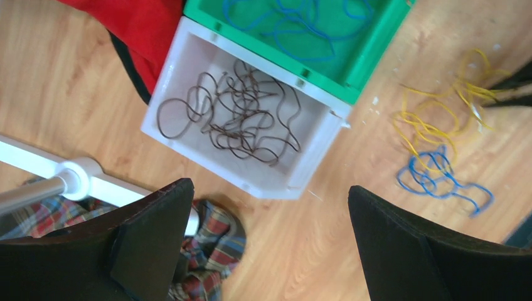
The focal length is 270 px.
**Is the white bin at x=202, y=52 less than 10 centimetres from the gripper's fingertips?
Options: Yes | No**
No

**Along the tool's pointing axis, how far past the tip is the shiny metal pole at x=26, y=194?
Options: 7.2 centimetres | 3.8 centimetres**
7.2 centimetres

